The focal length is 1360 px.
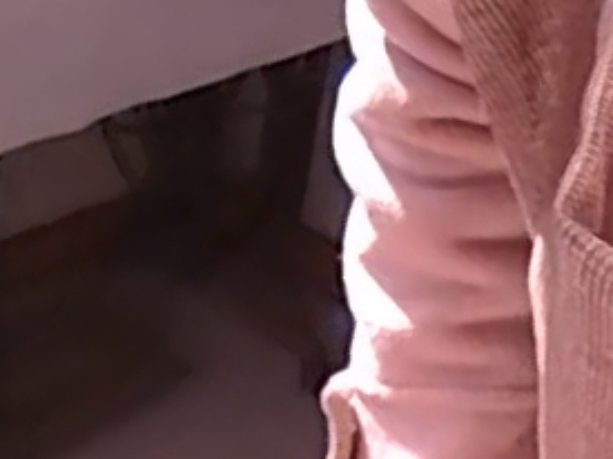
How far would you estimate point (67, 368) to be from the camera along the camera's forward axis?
1.699m

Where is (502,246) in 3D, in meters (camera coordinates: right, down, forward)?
(0.059, 0.005, 0.411)

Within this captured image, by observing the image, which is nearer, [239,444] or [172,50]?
[172,50]

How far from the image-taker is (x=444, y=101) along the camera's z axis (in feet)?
1.325

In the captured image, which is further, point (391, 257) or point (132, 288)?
point (132, 288)

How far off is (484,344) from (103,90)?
2.314ft

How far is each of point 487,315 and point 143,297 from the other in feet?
4.632

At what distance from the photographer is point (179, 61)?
3.688 feet

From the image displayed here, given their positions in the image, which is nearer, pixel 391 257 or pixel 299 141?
pixel 391 257

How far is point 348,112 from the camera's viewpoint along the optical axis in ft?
1.469

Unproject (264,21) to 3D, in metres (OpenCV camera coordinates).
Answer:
(-0.037, -0.183, 1.185)

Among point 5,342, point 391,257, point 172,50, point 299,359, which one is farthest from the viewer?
point 299,359

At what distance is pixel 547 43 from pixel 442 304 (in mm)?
169

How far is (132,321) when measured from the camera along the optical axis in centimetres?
178.6

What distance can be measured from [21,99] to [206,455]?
2.557 feet

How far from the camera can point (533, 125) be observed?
0.290 meters

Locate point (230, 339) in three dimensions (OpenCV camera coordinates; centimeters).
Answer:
(-10.1, 14.7, 182.8)

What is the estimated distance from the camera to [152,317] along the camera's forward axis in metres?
1.800

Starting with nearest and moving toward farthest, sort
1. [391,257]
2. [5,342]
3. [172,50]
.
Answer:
1. [391,257]
2. [172,50]
3. [5,342]

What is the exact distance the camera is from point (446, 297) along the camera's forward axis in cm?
41.9

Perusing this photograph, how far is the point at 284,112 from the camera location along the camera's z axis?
175.8 centimetres

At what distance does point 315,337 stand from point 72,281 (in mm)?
337

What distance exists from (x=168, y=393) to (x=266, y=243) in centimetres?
23.8
